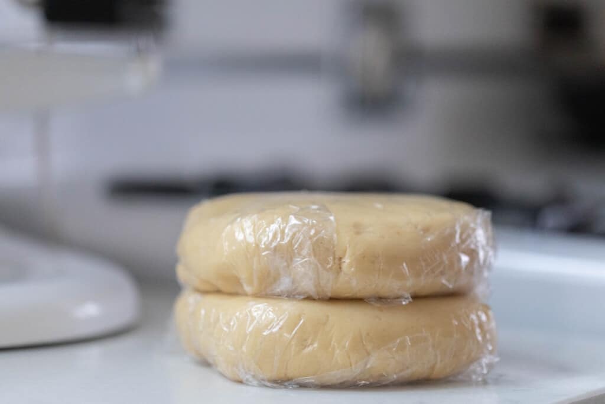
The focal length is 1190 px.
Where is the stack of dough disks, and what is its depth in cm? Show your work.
Position in the image: (337, 287)
Edges: (179, 280), (480, 289)
Size in pixels = √((480 − 179)² + (289 − 280)²) = 301 px
Physical size ≈ 12.3 cm
Depth = focal length × physical size ÷ size in pixels = 1190 × 12.3 ÷ 301 = 48.6 cm
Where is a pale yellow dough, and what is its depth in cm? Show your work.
Position in the image: (334, 339)
Edges: (179, 334), (494, 342)
Size in pixels = √((494 − 179)² + (342 − 334)²) = 315 px
Physical size ≈ 12.8 cm
Depth = focal length × physical size ÷ size in pixels = 1190 × 12.8 ÷ 315 = 48.4 cm
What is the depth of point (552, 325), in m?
0.605
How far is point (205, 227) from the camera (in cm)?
51.6
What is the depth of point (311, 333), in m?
0.478
